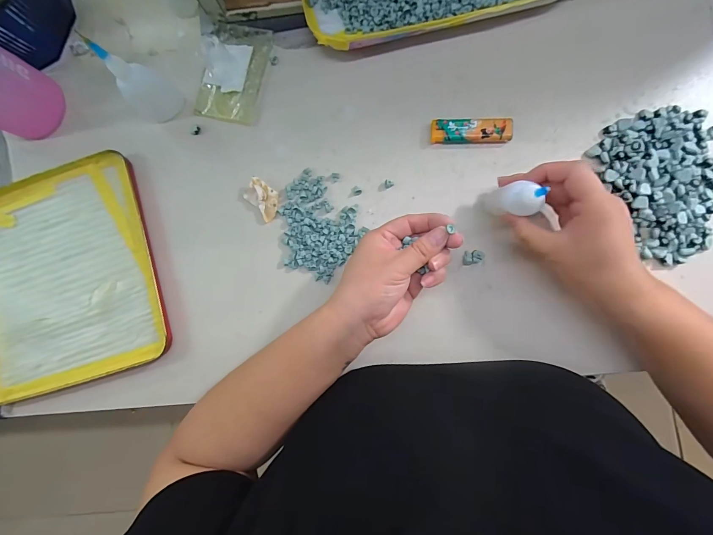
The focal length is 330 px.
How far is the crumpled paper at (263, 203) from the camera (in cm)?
35.6
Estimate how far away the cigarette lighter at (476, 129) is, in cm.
33.9
